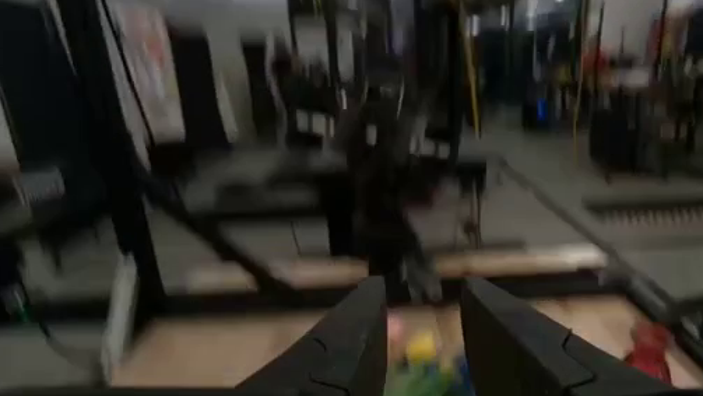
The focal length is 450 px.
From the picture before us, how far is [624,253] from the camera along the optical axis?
2.516 metres

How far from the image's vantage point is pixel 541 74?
16.278ft

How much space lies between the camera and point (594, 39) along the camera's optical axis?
464.9cm

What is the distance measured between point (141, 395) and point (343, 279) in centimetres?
72.0

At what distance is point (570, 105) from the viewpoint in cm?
490.2

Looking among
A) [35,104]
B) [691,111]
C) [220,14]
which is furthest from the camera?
[220,14]

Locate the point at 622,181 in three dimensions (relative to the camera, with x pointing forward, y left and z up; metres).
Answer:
(3.762, -2.345, 0.147)

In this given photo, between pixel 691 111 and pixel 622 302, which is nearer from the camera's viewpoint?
pixel 622 302

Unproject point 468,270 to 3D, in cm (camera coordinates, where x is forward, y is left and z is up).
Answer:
(74.4, -19.7, -12.1)

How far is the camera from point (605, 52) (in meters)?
4.610

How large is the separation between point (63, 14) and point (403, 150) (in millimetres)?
443

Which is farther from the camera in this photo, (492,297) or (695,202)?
(695,202)

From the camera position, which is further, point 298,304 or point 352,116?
point 298,304

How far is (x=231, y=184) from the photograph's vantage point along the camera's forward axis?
1.157 metres

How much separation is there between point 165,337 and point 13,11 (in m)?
3.175

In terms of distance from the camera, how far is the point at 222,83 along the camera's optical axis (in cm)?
526.9

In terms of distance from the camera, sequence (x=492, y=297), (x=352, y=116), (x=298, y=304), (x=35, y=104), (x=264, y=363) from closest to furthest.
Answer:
(x=492, y=297) → (x=352, y=116) → (x=264, y=363) → (x=298, y=304) → (x=35, y=104)

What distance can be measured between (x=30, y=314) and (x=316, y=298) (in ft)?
1.478

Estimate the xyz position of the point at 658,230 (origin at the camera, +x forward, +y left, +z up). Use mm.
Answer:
(2761, -1975, -204)

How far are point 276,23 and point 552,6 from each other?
9.748ft

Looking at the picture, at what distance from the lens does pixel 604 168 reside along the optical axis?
4152mm

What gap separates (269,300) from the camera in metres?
0.707

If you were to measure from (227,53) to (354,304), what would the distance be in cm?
547.8
